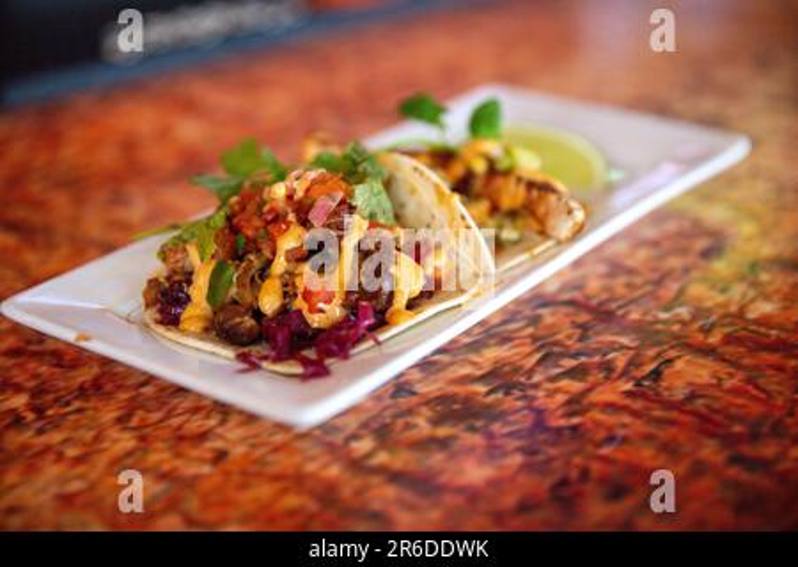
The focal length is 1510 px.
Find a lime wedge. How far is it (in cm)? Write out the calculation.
Location: (563, 156)
Endpoints: (508, 128), (605, 179)
Size in pixels = √((605 − 508)² + (179 − 128)²) = 110 px
Real size ≈ 5.1 cm
Depth = focal length × real size / size in pixels = 1510 × 5.1 / 110 = 70.0 cm
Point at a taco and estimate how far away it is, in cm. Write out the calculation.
Location: (314, 257)
Endpoints: (144, 293), (474, 225)
Size in pixels = √((474 − 144)² + (293 − 225)²) = 337 px
Real size ≈ 12.3 cm
Depth = focal length × real size / size in pixels = 1510 × 12.3 / 337 = 55.1 cm
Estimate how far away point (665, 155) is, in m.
0.679
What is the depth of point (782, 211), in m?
0.663
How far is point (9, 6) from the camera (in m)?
0.811
